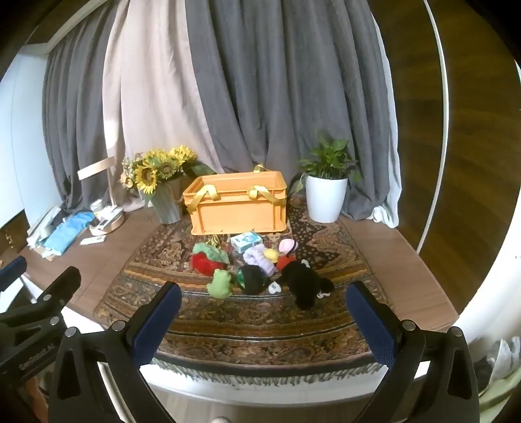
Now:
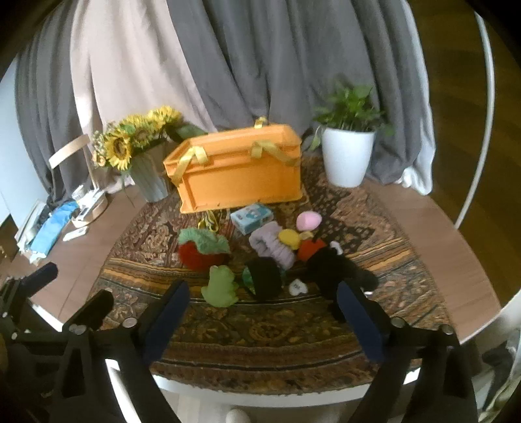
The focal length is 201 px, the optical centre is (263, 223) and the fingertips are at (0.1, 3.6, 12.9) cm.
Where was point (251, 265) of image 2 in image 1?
[243, 269]
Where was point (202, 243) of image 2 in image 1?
[210, 253]
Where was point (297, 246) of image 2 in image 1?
[276, 260]
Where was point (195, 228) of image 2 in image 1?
[205, 244]
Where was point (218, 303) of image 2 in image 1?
[217, 295]
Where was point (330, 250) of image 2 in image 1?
[300, 264]
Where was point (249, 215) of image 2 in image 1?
[244, 239]
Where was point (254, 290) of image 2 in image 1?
[244, 286]
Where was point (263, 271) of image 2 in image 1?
[251, 274]
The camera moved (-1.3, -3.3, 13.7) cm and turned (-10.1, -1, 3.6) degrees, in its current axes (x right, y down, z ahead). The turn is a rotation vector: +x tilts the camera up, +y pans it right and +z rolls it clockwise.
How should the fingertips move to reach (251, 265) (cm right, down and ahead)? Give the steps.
Same point in image 1: (243, 269)
Lens distortion: small
Corrected for the turn = (243, 269) rotated by (10.1, 1, -3.6) degrees = (249, 234)
Shift in y = 234 - 265 = -31 px
Pixels from centre = 234 - 223 = 11 px
Depth = (focal length * move down - pixels from centre * move ahead) / shift = (201 * (-3.3) - 11 * 13.7) / (-31) = (-663.3 - 150.7) / (-31) = -814 / (-31) = 26.3 cm
Right of the camera = (x - centre x) * depth / focal length = (251 - 263) * 26.3 / 201 = -1.6 cm
Down from the camera = (y - centre y) * depth / focal length = (265 - 223) * 26.3 / 201 = 5.5 cm
From the fingertips = (right, down, depth) - fingertips = (-1.6, 5.5, 26.3) - (0.1, 3.6, 12.9) = (-1.7, 1.9, 13.4) cm
Would the fingertips close on that exact spot? no
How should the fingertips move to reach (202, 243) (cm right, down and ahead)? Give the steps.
Same point in image 1: (210, 253)
Lens distortion: small
Corrected for the turn = (210, 253) rotated by (10.1, 1, -3.6) degrees = (215, 220)
Shift in y = 220 - 243 = -23 px
Pixels from centre = 220 - 223 = -3 px
Depth = (focal length * move down - pixels from centre * move ahead) / shift = (201 * (-3.3) - (-3) * 13.7) / (-23) = (-663.3 - (-41.1)) / (-23) = -622.2 / (-23) = 27.1 cm
Right of the camera ≈ -8.6 cm
Down from the camera ≈ 2.8 cm
From the fingertips = (right, down, depth) - fingertips = (-8.6, 2.8, 27.1) - (0.1, 3.6, 12.9) = (-8.7, -0.8, 14.2) cm
Would the fingertips close on that exact spot? no
